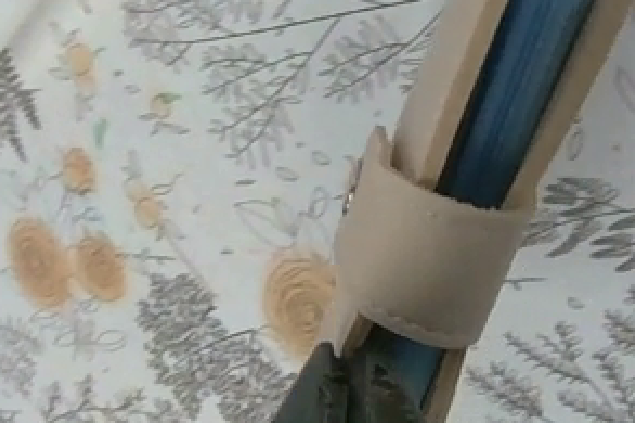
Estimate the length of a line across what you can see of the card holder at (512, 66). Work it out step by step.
Real span ≈ 2.2 cm
Edge pixels: (399, 116), (537, 178)
Apparent span = √((537 − 399)² + (178 − 116)²) = 151 px
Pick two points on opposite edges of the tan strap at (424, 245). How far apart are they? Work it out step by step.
Real span ≈ 2.5 cm
Edge pixels: (346, 216), (506, 276)
Apparent span = √((506 − 346)² + (276 − 216)²) = 171 px
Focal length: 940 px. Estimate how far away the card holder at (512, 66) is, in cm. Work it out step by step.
Depth = focal length × real span / apparent span = 940 × 2.2 / 151 = 13.7 cm
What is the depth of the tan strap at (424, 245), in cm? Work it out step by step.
Depth = focal length × real span / apparent span = 940 × 2.5 / 171 = 13.7 cm
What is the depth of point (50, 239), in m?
0.382
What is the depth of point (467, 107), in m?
0.129
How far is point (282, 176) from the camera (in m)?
0.299
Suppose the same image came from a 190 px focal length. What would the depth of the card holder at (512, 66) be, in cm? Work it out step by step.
Depth = focal length × real span / apparent span = 190 × 2.2 / 151 = 2.8 cm
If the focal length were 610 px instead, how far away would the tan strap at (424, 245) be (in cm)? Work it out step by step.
Depth = focal length × real span / apparent span = 610 × 2.5 / 171 = 8.9 cm
